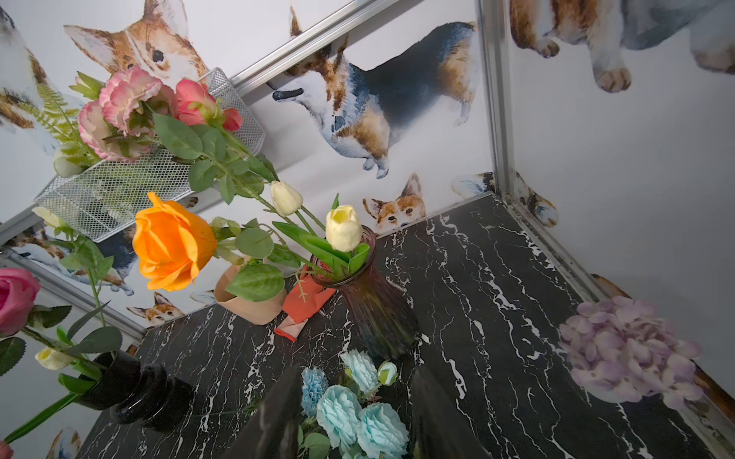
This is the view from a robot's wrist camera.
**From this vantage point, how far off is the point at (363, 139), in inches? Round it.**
The depth is 22 in.

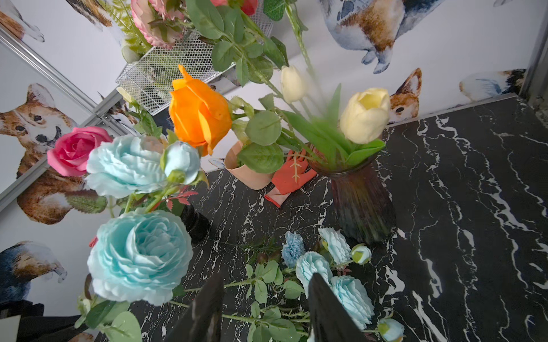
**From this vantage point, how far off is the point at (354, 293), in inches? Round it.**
The depth is 11 in.

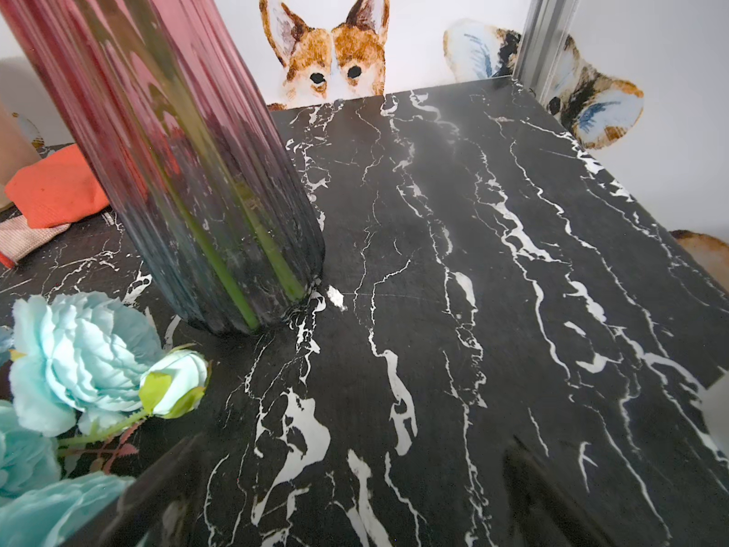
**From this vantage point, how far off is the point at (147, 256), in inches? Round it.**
The depth is 6 in.

